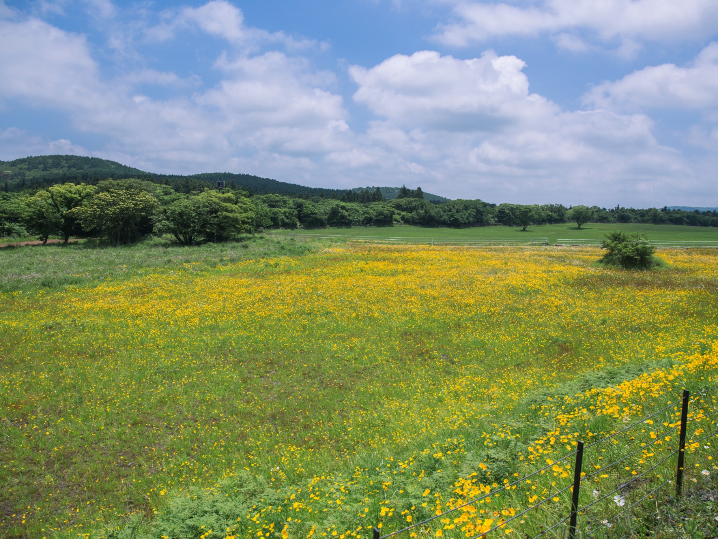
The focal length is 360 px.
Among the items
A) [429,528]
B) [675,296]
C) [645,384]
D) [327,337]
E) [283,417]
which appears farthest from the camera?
[675,296]

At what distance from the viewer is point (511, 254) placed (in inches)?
1764

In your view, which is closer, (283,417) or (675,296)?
(283,417)

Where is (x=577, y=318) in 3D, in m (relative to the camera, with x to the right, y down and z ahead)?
(11.90, 2.65, 18.99)

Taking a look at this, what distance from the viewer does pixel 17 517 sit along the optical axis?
26.1ft

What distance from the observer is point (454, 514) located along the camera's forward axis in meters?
5.34

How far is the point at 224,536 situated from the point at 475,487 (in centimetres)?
420

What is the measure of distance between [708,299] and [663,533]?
24.8 metres

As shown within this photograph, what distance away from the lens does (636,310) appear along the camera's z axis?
767 inches

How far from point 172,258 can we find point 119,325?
22969 millimetres

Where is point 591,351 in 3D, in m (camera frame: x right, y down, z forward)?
(9.82, 3.45, 14.66)

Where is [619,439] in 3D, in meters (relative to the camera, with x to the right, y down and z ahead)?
(5.16, 3.36, 6.86)

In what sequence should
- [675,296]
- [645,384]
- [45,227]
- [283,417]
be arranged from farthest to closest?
[45,227] → [675,296] → [283,417] → [645,384]

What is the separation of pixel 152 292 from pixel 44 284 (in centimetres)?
824

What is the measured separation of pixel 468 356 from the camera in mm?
14923

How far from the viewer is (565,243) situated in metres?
61.0

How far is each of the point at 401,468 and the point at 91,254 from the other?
47218mm

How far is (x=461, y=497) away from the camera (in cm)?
586

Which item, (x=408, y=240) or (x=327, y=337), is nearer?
(x=327, y=337)

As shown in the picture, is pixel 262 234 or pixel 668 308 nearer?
pixel 668 308

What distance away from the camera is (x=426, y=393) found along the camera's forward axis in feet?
39.7

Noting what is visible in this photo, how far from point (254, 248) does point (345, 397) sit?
38.8 meters

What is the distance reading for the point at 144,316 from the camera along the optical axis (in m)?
20.1
